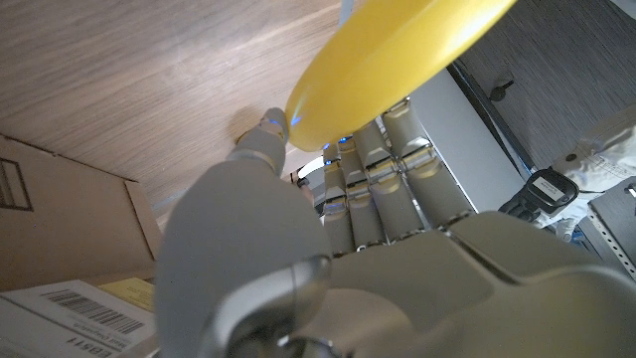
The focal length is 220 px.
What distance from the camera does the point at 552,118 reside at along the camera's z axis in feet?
4.340

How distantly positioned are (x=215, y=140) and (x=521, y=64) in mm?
1782

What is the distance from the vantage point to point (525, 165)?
62.54 inches

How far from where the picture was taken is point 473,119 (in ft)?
5.493

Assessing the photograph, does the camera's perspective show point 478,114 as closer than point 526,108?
No

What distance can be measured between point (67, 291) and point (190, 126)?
206mm

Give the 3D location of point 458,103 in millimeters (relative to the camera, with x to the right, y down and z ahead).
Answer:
(1066, -604, 1681)

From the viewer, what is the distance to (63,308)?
15.3 cm

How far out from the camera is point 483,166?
161.6 cm

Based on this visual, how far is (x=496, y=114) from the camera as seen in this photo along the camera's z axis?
159.2 cm

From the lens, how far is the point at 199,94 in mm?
271

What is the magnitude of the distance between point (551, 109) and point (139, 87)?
1.923 metres

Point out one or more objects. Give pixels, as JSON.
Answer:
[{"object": "yellow toy banana", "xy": [398, 60]}]

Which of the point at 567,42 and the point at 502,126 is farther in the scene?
the point at 502,126

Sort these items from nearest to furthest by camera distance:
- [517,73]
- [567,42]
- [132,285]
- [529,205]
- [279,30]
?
1. [132,285]
2. [279,30]
3. [529,205]
4. [567,42]
5. [517,73]

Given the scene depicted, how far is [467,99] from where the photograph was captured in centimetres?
169.9

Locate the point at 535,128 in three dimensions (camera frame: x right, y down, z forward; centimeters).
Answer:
(140.3, -36.5, 142.9)

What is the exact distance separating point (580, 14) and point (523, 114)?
0.552 meters
